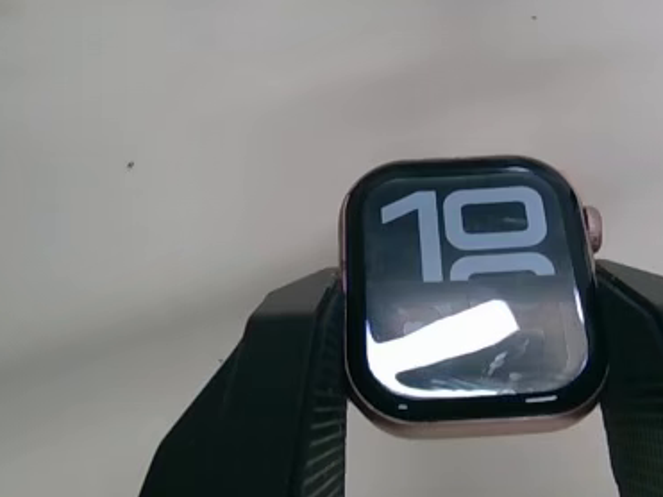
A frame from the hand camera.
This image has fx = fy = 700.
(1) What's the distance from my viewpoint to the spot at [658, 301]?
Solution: ~7.7 centimetres
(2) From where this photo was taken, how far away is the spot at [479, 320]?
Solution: ~9.0 centimetres
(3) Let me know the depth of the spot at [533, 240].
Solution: ~9.4 centimetres
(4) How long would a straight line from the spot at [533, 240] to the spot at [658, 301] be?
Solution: ~2.1 centimetres
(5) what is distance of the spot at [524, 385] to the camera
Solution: ~8.5 centimetres
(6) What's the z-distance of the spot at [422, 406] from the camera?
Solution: ~8.6 centimetres
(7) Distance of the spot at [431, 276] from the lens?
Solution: ~9.3 centimetres
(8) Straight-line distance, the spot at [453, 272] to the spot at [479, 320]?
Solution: ~0.7 centimetres
